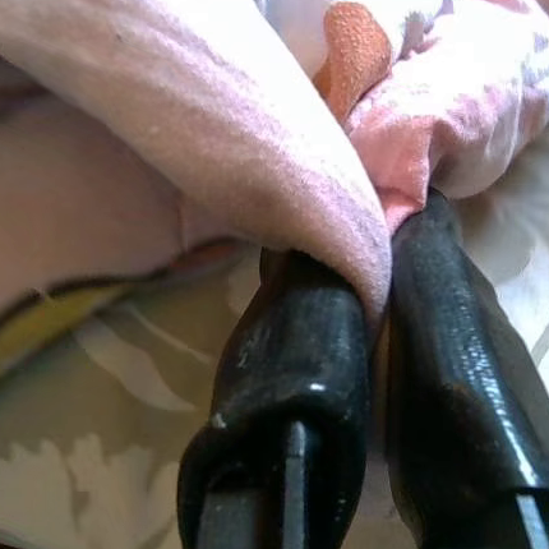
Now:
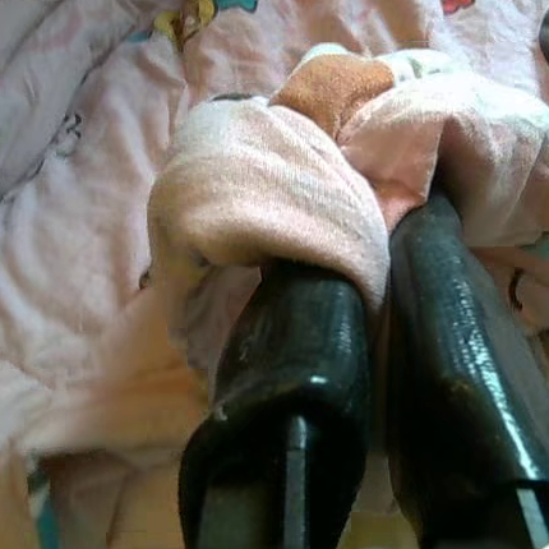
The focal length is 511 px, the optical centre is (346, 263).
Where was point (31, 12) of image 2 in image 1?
out of view
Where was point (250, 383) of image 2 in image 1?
on the gripper
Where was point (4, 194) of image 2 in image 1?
out of view
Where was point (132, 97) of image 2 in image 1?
out of view
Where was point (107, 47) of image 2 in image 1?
out of view
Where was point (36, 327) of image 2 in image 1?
out of view
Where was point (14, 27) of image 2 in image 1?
out of view
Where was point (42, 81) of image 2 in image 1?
out of view
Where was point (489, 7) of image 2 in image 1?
out of view
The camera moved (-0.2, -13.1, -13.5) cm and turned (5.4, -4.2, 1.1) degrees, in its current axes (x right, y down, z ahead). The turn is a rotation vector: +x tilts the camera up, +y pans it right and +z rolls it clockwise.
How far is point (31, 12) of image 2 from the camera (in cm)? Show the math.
Same point in image 1: out of view, so can't triangulate
Estimated depth: about 45.1 cm
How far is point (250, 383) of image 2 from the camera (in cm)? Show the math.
Same point in image 1: it moves with the camera, so can't triangulate
Estimated depth: about 7.8 cm
